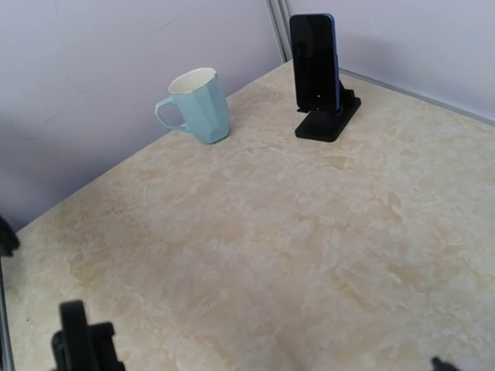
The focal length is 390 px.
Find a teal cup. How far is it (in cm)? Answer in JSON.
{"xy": [196, 92], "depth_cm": 59.9}
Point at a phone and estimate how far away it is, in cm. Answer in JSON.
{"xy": [312, 30], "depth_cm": 52.9}
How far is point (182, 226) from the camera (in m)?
0.543
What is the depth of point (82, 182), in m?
0.756
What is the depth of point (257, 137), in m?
0.649
